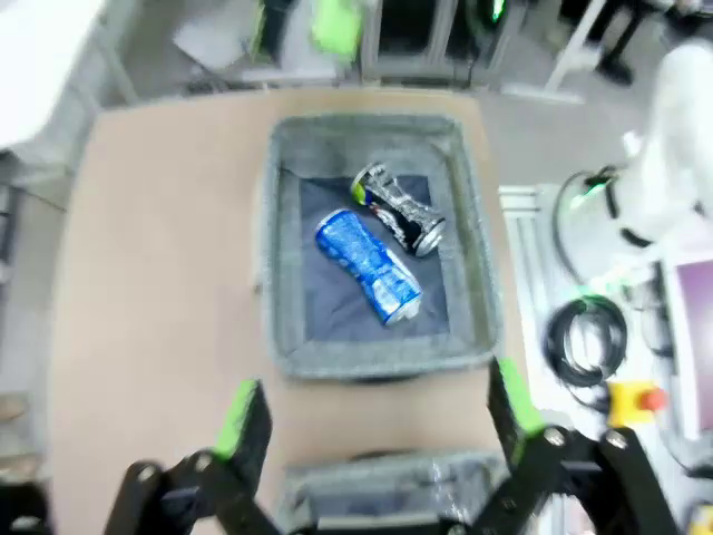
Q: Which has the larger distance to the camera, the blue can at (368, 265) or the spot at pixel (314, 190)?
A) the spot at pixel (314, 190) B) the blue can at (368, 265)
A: A
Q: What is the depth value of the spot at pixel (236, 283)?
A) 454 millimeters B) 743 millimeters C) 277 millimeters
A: A
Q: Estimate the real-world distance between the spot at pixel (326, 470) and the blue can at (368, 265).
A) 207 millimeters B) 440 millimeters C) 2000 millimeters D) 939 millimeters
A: A
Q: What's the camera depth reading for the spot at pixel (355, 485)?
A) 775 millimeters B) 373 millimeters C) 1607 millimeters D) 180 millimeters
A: B
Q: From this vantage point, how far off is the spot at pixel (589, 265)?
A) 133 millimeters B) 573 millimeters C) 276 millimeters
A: B
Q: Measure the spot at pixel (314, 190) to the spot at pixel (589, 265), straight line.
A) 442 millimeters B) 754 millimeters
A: A
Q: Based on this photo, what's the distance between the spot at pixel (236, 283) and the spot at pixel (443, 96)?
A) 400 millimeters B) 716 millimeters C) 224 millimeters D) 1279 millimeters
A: A
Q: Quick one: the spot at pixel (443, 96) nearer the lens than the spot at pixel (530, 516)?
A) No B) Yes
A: A
